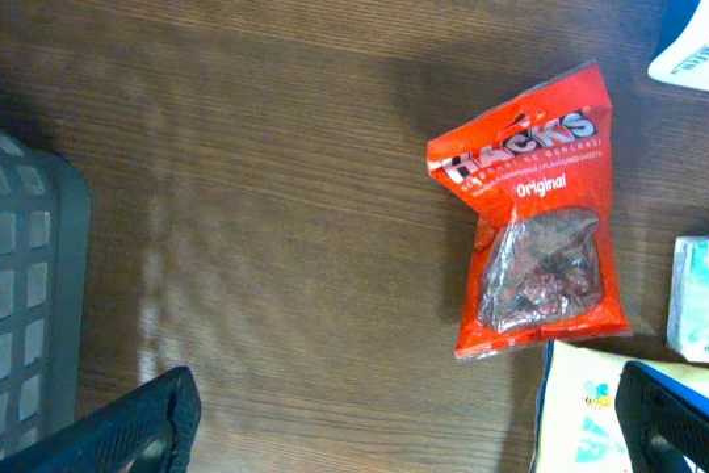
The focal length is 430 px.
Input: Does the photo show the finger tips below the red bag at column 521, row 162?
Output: yes
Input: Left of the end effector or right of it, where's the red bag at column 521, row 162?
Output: right
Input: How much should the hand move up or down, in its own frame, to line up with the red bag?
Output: 0.9 cm up
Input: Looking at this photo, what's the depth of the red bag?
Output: 22.4 cm
